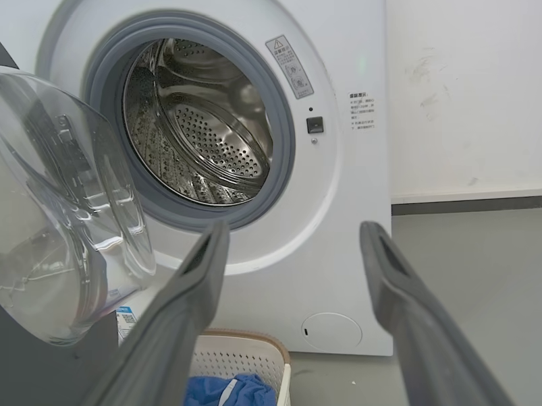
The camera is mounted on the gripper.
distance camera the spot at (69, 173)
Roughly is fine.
325 mm.
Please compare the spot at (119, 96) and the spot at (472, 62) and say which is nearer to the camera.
The spot at (119, 96).
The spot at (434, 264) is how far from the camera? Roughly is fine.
871 mm.
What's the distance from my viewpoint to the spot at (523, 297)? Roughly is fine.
709 mm.
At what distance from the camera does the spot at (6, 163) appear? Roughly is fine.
270 mm.
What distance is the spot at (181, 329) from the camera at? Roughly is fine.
77 mm.
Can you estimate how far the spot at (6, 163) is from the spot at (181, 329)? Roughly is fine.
277 mm.
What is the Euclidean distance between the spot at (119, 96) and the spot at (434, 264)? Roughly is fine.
826 mm.
